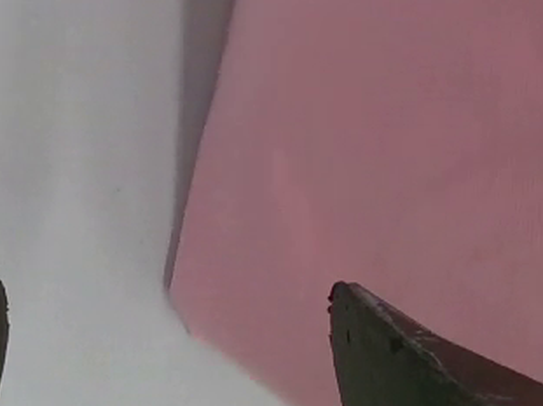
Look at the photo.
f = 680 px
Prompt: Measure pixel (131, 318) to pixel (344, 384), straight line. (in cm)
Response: Close to 15.5 cm.

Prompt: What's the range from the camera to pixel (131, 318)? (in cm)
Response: 27.6 cm.

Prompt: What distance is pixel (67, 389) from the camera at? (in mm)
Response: That's 258 mm.

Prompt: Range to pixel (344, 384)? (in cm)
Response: That's 14.0 cm.

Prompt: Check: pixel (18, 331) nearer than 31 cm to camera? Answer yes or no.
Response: Yes.

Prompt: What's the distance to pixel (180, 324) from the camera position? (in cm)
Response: 29.5 cm from the camera.

